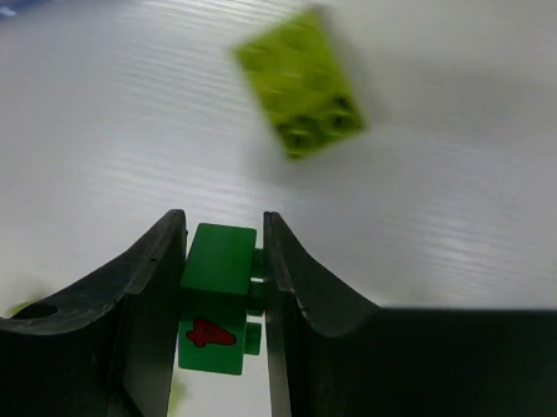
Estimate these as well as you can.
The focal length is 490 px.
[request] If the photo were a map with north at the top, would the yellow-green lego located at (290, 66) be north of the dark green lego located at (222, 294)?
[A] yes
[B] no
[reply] [A] yes
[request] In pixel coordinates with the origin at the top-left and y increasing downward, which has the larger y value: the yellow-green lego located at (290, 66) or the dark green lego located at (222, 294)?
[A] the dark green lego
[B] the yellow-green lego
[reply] [A] the dark green lego
